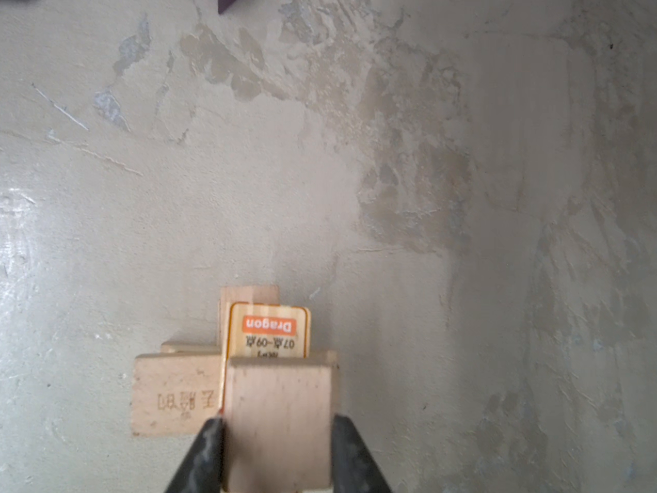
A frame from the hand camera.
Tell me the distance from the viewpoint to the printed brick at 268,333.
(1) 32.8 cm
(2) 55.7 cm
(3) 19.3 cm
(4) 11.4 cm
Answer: (4) 11.4 cm
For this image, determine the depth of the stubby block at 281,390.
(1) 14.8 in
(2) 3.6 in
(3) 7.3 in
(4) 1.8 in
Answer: (2) 3.6 in
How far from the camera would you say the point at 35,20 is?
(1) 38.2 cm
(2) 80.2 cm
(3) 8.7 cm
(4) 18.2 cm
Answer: (4) 18.2 cm
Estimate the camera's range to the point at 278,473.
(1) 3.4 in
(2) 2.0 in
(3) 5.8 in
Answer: (1) 3.4 in
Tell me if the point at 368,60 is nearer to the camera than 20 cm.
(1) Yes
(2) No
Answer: (2) No
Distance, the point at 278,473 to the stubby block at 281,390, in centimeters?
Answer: 1.9 cm.
